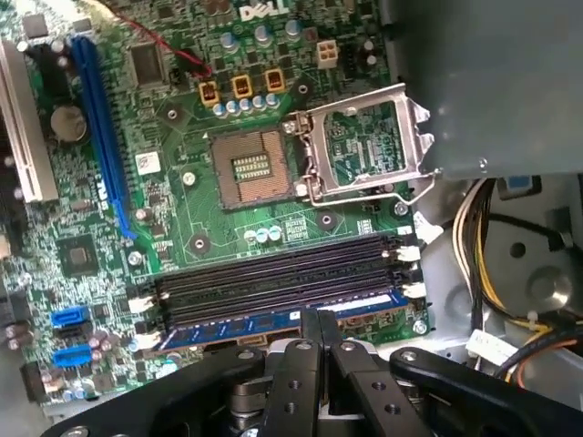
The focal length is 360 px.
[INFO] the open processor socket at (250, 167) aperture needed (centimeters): 3.9
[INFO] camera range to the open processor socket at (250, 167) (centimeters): 20.4
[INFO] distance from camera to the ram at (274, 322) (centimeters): 19.2
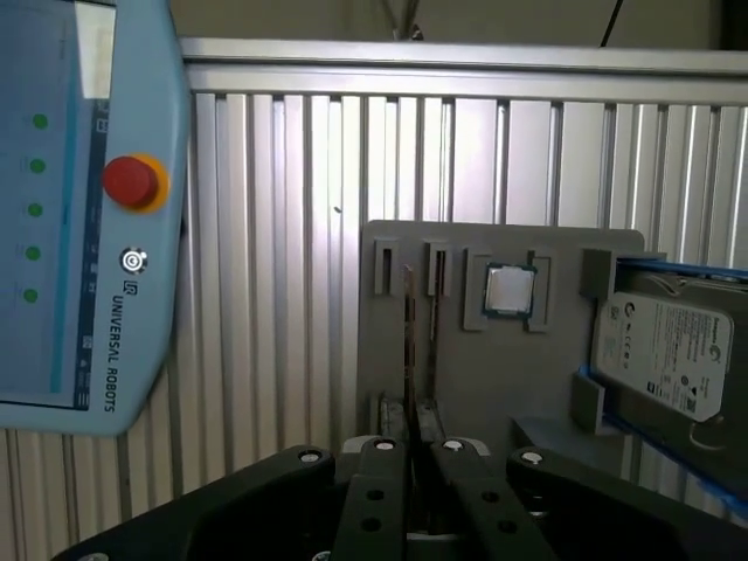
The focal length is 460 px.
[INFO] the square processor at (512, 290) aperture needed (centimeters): 3.3
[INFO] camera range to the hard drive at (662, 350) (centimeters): 26.3
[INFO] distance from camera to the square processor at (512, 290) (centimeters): 32.1
